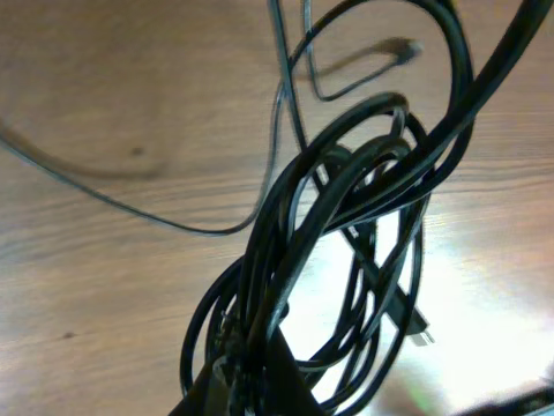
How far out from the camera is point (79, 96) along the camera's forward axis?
195mm

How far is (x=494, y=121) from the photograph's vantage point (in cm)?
31.4

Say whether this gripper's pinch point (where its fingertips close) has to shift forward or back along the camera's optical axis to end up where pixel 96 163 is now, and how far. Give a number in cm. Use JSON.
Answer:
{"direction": "forward", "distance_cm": 11.5}

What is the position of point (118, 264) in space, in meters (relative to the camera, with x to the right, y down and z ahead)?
(-0.102, 0.036, 0.236)

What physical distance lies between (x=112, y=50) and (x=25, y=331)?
18.1 cm

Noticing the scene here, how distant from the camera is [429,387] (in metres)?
0.42

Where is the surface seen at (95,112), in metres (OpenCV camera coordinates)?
(-0.100, -0.052, 0.201)

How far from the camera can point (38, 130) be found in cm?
19.3

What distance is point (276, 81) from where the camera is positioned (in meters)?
0.23

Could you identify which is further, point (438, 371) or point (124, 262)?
point (438, 371)

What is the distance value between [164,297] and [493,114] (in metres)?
0.29

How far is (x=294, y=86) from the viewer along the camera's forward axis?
0.24 m

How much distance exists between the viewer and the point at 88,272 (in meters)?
0.23

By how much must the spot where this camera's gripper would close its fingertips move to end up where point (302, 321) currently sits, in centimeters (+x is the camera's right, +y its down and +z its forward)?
(2.7, 6.1, 22.0)

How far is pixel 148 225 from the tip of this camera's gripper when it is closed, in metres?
0.16

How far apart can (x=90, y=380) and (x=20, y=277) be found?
0.09 m

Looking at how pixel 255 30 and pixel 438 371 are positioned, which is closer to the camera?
pixel 255 30

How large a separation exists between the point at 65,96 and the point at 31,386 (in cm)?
19.5

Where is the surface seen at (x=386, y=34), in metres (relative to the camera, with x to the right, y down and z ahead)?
(0.072, -0.115, 0.249)

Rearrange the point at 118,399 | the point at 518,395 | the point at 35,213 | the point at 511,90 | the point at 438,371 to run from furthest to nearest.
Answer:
the point at 518,395 → the point at 438,371 → the point at 511,90 → the point at 118,399 → the point at 35,213

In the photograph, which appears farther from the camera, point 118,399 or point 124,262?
point 118,399

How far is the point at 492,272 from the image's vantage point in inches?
15.28

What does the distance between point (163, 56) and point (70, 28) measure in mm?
47

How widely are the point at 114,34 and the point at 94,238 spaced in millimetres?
118

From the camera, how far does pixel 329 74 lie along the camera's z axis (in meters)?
0.24

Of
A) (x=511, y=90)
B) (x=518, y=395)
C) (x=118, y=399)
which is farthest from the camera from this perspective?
(x=518, y=395)

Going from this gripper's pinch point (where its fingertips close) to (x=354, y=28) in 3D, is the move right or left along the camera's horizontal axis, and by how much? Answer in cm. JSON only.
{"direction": "right", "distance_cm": 5.5}
